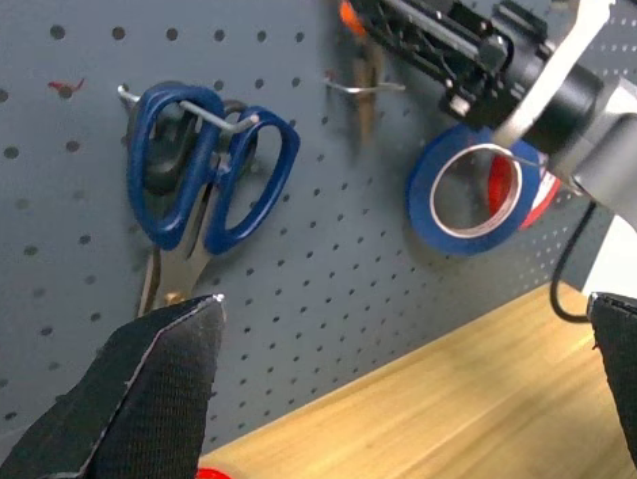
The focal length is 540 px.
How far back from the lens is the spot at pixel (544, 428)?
Around 45.2 cm.
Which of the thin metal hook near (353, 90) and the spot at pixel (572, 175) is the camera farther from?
The thin metal hook near (353, 90).
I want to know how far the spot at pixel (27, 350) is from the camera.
Around 29.4 cm.
